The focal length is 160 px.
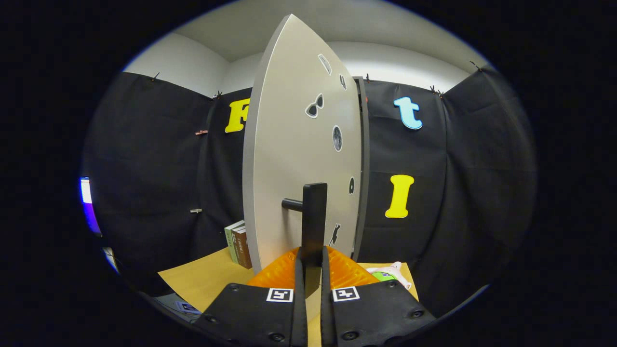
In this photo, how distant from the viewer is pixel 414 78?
0.733 meters

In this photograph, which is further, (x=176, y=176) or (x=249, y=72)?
(x=249, y=72)

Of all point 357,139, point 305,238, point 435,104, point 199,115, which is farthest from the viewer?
point 199,115

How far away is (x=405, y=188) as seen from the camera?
81.3 cm

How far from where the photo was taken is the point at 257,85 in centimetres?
10.4

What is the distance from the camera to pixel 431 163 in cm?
76.4

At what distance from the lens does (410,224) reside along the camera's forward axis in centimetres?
81.6

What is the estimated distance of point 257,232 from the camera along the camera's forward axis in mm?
113

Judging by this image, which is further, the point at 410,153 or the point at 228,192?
the point at 228,192

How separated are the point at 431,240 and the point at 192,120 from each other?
6.584ft

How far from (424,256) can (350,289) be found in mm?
1188

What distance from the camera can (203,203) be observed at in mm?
1003

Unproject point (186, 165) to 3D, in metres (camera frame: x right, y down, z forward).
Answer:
(-0.912, -0.119, 0.881)

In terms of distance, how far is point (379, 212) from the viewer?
2.794ft

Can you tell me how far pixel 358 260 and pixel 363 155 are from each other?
0.872 meters

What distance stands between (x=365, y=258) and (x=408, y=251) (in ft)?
1.017

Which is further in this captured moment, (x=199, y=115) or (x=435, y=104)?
(x=199, y=115)

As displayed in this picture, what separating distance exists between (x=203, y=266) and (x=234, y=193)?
613 mm

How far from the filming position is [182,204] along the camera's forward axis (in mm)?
844

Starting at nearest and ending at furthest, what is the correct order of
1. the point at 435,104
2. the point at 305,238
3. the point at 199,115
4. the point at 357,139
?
the point at 305,238
the point at 357,139
the point at 435,104
the point at 199,115

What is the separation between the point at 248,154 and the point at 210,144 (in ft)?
3.919

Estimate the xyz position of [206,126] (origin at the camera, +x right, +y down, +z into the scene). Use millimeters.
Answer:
(-861, -503, 1010)

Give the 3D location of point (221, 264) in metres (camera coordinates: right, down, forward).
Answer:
(-0.502, 0.534, 0.643)
